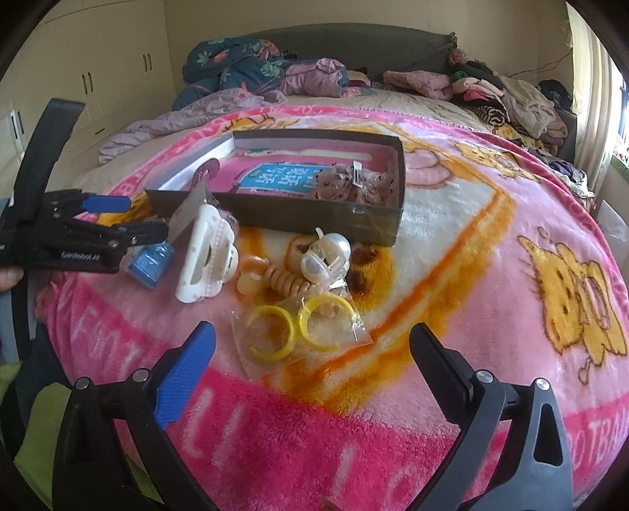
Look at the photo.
the spot at column 340, row 465 vs the spot at column 379, row 221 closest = The spot at column 340, row 465
the spot at column 164, row 234 camera depth = 7 inches
greater camera distance (the spot at column 471, row 309, the spot at column 298, row 127) = The spot at column 298, row 127
farthest of the spot at column 387, row 331 and the spot at column 360, row 83 = The spot at column 360, row 83
the spot at column 164, row 234 → the spot at column 360, row 83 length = 69 inches
distance the spot at column 298, row 127 to the spot at column 340, row 465 = 23 inches
